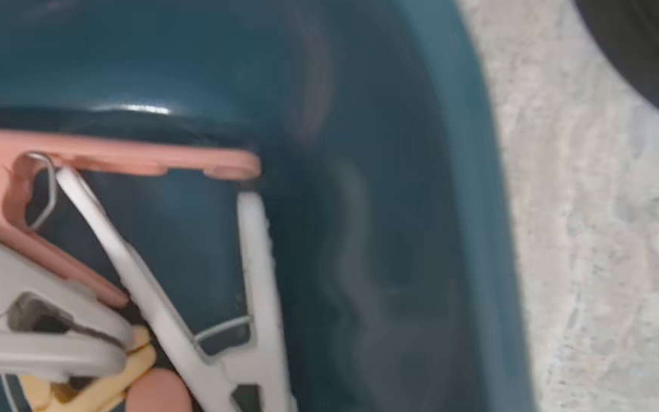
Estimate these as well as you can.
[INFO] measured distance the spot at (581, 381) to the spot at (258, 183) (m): 0.089
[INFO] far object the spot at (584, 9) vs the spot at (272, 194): spot at (584, 9)
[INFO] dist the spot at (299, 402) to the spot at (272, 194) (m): 0.044
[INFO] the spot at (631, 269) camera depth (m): 0.144
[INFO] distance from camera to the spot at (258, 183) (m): 0.116
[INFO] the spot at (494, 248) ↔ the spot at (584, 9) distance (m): 0.101
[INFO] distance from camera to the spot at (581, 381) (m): 0.138
